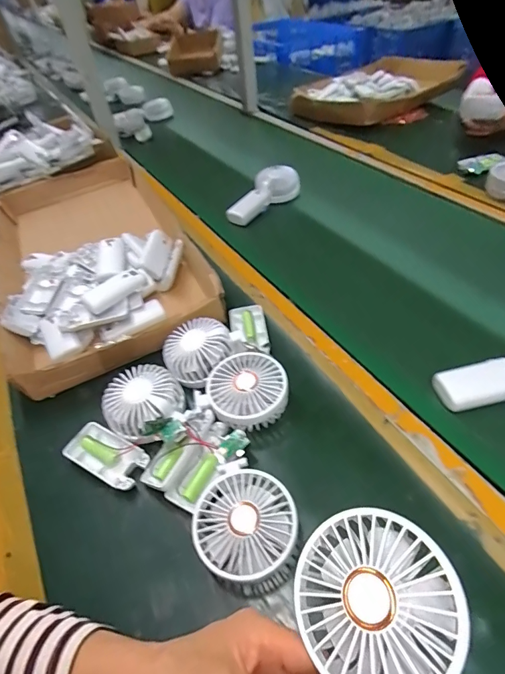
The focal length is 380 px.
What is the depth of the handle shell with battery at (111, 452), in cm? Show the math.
Edge pixels: (67, 443), (134, 485)
Actual span ≈ 8.6 cm
Span in pixels = √((134 − 67)² + (485 − 443)²) = 79 px
Depth = focal length × actual span ÷ span in pixels = 380 × 8.6 ÷ 79 = 41.4 cm
